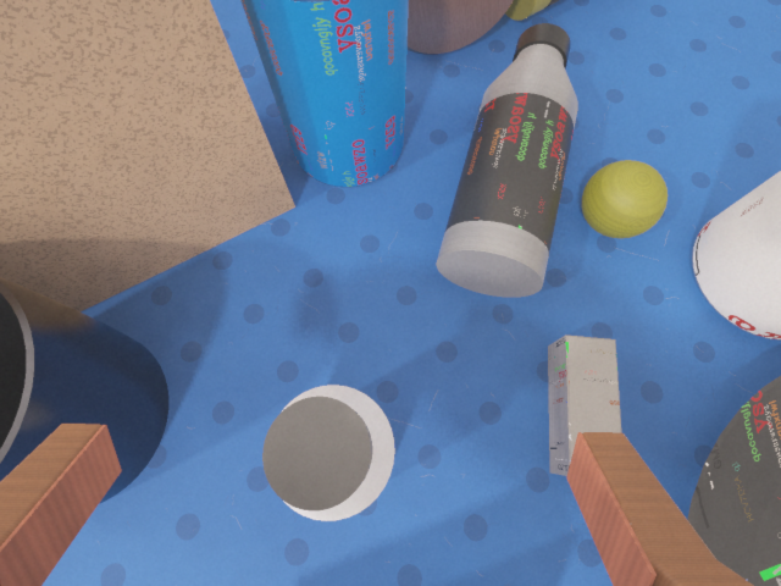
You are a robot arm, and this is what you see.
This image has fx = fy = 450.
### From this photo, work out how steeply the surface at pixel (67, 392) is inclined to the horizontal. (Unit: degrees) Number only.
90

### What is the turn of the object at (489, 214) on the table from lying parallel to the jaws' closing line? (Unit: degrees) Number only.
74

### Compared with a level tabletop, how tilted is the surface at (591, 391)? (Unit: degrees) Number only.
0

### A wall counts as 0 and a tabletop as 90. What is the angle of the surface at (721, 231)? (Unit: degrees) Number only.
1

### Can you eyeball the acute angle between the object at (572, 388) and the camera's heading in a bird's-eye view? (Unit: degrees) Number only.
6

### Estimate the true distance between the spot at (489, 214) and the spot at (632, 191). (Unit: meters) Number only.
0.075

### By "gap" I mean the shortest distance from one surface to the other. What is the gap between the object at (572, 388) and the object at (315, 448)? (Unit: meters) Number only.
0.073

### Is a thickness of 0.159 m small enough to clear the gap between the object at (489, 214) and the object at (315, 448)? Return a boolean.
False

